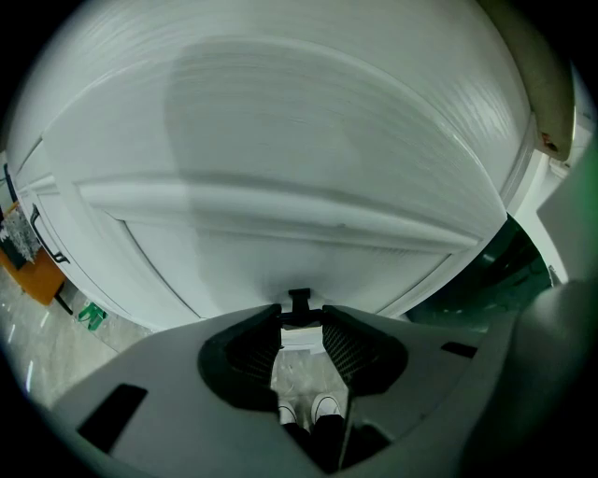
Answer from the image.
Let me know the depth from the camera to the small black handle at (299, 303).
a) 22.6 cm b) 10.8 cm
b
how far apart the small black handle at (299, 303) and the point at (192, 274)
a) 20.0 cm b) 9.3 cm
b
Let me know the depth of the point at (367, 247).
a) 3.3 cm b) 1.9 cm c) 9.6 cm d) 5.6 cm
c
